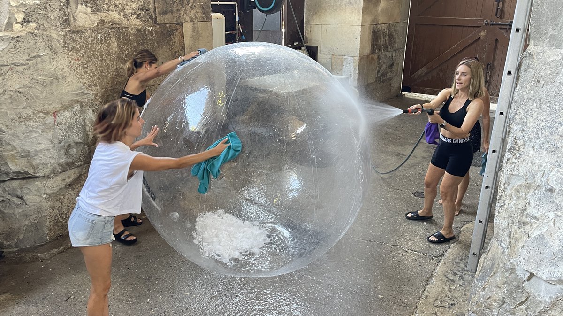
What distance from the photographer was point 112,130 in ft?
6.88

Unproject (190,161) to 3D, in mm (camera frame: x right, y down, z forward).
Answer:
(-432, 18, 2031)

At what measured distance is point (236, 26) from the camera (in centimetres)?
574

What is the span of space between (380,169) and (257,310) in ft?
8.85

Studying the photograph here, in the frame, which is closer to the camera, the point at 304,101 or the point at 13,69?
the point at 304,101

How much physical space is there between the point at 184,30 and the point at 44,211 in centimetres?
204

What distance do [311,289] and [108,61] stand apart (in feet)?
7.87

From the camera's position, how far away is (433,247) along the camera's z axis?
339 centimetres

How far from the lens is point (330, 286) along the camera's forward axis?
2.90 metres

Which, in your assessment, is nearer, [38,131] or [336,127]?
[336,127]

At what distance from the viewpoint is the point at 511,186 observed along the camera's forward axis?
210 cm

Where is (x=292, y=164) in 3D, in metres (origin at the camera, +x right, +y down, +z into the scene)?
(0.06, 0.03, 2.13)

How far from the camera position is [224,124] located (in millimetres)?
2133

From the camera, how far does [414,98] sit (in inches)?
332

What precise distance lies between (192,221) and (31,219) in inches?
70.9

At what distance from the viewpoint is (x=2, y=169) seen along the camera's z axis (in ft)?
10.2

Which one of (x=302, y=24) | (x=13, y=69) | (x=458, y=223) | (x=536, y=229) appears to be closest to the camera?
(x=536, y=229)

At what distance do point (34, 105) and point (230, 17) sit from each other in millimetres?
3380

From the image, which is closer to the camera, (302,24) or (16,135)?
(16,135)

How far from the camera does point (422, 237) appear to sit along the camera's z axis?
3531mm

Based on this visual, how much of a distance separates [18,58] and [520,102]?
3.10m

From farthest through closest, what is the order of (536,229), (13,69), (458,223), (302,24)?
(302,24)
(458,223)
(13,69)
(536,229)

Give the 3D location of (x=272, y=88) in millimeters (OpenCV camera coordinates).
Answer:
(-44, -358, 2186)
